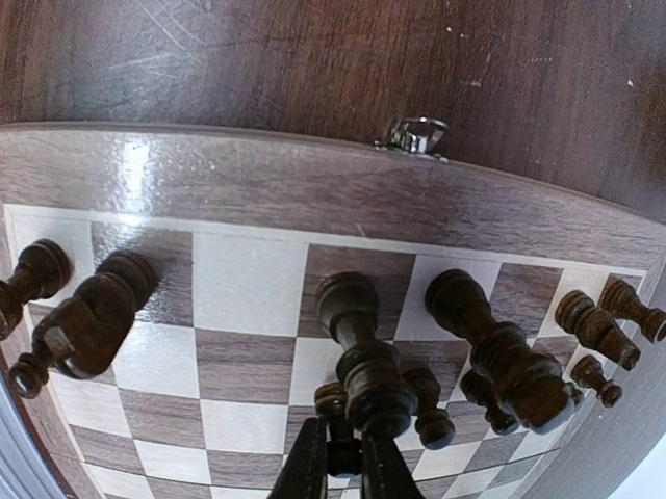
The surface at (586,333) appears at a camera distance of 10.0 cm.
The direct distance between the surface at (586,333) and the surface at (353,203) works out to 9.3 cm.
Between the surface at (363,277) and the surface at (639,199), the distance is 15.8 cm.
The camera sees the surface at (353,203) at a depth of 8.9 cm.
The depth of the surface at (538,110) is 11.2 cm.
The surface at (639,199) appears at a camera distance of 13.6 cm.
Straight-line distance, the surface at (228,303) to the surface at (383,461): 5.8 cm.
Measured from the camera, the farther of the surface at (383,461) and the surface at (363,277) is the surface at (363,277).
